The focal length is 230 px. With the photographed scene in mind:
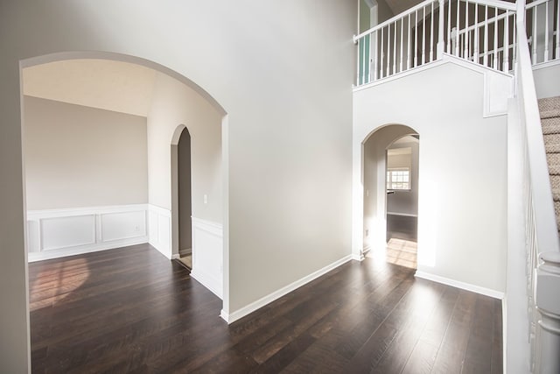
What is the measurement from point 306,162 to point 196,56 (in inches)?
67.6

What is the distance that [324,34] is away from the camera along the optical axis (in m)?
3.32

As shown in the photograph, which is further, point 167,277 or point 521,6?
point 167,277

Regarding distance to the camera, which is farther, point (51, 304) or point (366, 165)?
point (366, 165)

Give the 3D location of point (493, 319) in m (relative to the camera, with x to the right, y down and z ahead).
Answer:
(2.09, 1.30, 2.28)

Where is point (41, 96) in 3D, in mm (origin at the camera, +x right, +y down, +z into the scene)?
(-4034, -1525, 3920)

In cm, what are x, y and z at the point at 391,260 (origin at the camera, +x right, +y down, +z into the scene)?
(187, 123, 388)

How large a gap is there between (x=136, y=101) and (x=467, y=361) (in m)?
5.89

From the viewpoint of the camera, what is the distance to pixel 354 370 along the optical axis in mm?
1692

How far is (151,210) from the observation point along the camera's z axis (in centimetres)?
478

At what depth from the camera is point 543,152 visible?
101 cm

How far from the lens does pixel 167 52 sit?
5.83 feet

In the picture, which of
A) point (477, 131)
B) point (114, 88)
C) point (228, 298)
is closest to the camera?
point (228, 298)

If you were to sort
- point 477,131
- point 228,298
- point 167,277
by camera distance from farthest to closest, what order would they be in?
point 167,277
point 477,131
point 228,298

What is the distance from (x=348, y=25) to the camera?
3.86 m

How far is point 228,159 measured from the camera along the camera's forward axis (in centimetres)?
220

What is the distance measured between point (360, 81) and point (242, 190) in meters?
3.39

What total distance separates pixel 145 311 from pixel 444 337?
2.90 meters

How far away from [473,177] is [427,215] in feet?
2.29

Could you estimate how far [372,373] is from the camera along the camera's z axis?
1.66m

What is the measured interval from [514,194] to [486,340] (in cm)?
134

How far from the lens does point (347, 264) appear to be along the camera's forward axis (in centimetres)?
375

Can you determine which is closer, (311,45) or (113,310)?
(113,310)
